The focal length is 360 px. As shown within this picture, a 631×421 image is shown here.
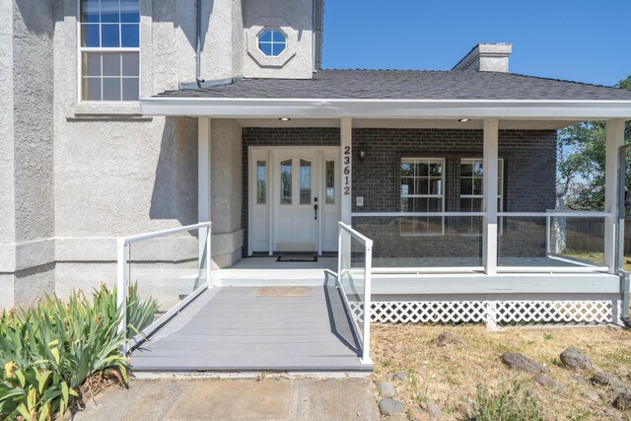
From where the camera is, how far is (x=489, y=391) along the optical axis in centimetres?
371

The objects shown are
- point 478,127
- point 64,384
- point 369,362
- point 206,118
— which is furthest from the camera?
point 478,127

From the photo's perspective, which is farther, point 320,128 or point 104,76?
point 320,128

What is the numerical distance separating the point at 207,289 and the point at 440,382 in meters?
3.83

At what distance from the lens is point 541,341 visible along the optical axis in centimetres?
529

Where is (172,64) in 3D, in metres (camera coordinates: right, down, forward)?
(-2.54, -2.58, 6.31)

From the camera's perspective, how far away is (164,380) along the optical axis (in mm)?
3561

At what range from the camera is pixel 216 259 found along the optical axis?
21.4 ft

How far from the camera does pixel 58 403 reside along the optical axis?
307 cm

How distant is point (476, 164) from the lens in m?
8.36

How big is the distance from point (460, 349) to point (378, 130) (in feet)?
16.7

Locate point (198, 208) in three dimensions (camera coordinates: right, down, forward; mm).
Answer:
(-2031, -34, 6191)

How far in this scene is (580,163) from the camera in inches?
619

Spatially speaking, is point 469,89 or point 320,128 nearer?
point 469,89

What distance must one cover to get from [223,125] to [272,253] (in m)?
3.16

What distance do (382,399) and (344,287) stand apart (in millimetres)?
2235

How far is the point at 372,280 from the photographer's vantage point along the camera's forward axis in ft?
18.6

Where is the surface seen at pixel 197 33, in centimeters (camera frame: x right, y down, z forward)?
(-214, -322, 647)

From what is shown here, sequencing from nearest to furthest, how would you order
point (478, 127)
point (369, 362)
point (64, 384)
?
point (64, 384)
point (369, 362)
point (478, 127)

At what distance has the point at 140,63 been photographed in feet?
20.5

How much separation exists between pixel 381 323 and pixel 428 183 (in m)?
3.83

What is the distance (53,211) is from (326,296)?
493 cm

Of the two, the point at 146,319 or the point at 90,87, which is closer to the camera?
the point at 146,319
